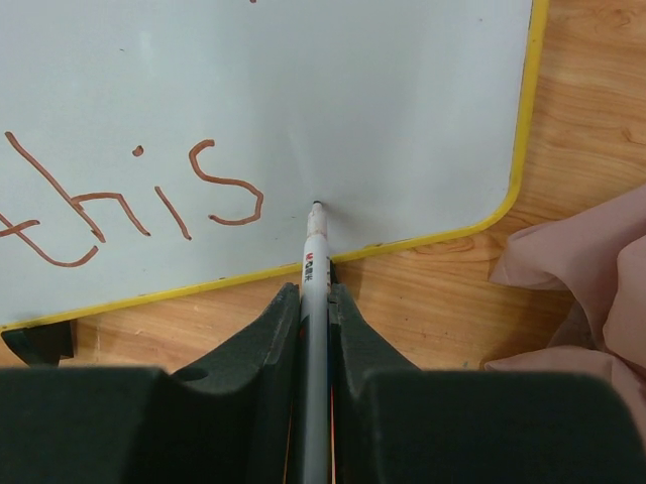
(1) Is the grey-white marker at pixel [317, 264] in excess of 24 cm from the lens? Answer yes or no.
Solution: No.
(2) Tell me the distance between the camera and pixel [92, 93]. [cm] Tell me briefly.
Solution: The camera is 15.2 cm from pixel [92, 93].
(3) Can you estimate how far pixel [92, 93] is from the grey-white marker at pixel [317, 264]? [cm] Tell me briefly.
Solution: approx 9.9 cm
(4) How far off is the board at pixel [385, 91] from whoever took this picture? [cm] Tell me briefly.
Solution: Looks like 16.0 cm.
(5) What distance is pixel [133, 46] from the camera at? [cm] Tell me briefly.
Solution: Close to 14.3 cm.
